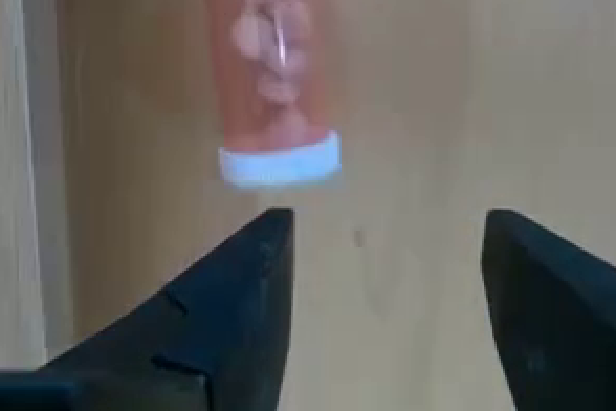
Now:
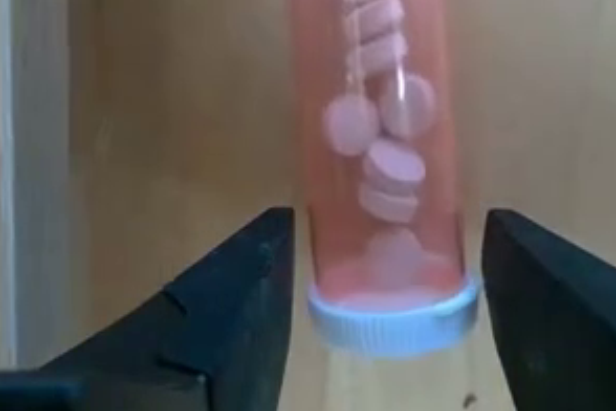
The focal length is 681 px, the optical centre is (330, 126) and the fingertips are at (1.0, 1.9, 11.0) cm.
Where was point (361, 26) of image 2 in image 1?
out of view
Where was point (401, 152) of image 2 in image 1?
[290, 57]
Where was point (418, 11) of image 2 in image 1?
out of view
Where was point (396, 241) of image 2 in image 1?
[286, 116]
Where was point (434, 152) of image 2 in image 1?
[311, 53]
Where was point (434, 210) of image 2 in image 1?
[312, 95]
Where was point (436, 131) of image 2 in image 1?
[311, 38]
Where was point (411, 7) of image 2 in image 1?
out of view
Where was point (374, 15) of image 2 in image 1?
out of view
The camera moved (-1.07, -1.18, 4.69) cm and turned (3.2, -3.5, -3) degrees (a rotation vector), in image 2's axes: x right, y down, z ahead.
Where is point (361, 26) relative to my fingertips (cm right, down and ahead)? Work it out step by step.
In image 1: out of view, so can't triangulate
Depth by eye ≈ 10.7 cm
Right of the camera = (x - centre x) * depth / focal length = (361 - 330) * 10.7 / 681 = 0.5 cm
Down from the camera = (y - centre y) * depth / focal length = (26 - 126) * 10.7 / 681 = -1.6 cm
Offset = (right, down, depth) - fingertips = (0.5, -1.6, 10.7) - (1.0, 1.9, 11.0) = (-0.5, -3.5, -0.3) cm
Is that point where the fingertips would close? no
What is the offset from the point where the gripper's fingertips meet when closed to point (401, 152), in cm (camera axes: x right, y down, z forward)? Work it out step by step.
In image 1: (290, 57)
Lens distortion: small
Corrected for the turn = (290, 57) rotated by (-3.2, 3.5, 3) degrees = (334, 94)
Parallax in x = 334 - 401 = -67 px
Pixels from centre = 334 - 330 = 4 px
Depth = (focal length * move right - pixels from centre * move ahead) / parallax = (681 * (-1.07) - 4 * 4.69) / (-67) = (-728.67 - 18.76) / (-67) = -747.43 / (-67) = 11.2 cm
Right of the camera = (x - centre x) * depth / focal length = (401 - 330) * 11.2 / 681 = 1.2 cm
Down from the camera = (y - centre y) * depth / focal length = (152 - 126) * 11.2 / 681 = 0.4 cm
Offset = (right, down, depth) - fingertips = (1.2, 0.4, 11.2) - (1.0, 1.9, 11.0) = (0.2, -1.5, 0.2) cm
Is that point where the fingertips would close? maybe
